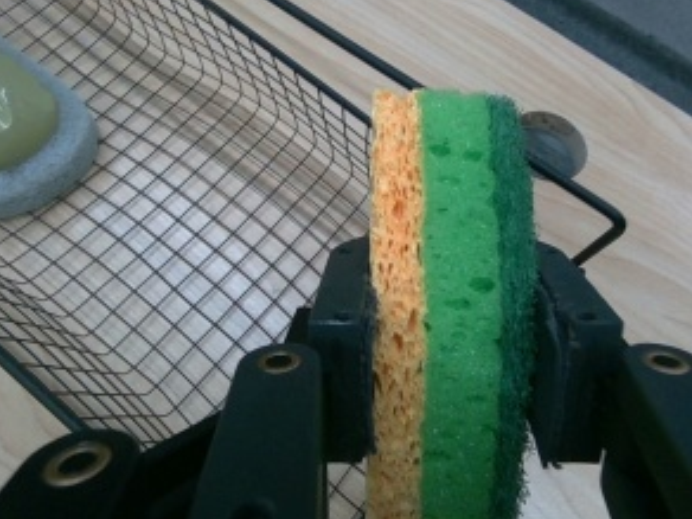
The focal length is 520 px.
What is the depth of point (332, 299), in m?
0.08
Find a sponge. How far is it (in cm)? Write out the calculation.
Pixel: (451, 228)
Edge pixels: (379, 308), (528, 310)
Size in pixels = sqrt((528 - 379)**2 + (310 - 308)**2) = 149 px
Real size ~ 2.4 cm
Depth = focal length * real size / size in pixels = 520 * 2.4 / 149 = 8.4 cm
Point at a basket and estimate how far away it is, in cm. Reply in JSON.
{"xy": [117, 290], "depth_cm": 24.2}
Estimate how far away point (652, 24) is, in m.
1.13
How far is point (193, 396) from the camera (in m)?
0.23
